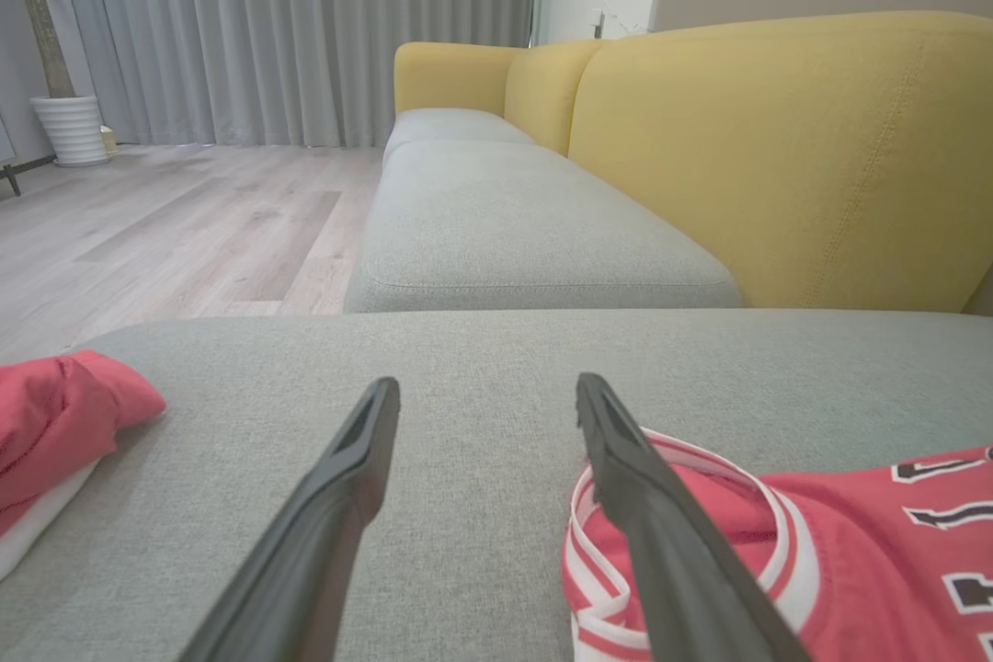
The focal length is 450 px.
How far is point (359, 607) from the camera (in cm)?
18.4
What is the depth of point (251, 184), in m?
2.30
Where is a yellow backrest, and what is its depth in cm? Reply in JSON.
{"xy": [815, 156], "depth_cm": 56.7}
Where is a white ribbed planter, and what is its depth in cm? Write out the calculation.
Location: (70, 129)
Edges: (48, 138), (101, 117)
Span in pixels = √((101 − 48)² + (138 − 117)²) = 57 px
Actual span ≈ 30.7 cm
Depth = focal length × actual span ÷ span in pixels = 450 × 30.7 ÷ 57 = 242.4 cm
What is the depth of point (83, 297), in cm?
119.4
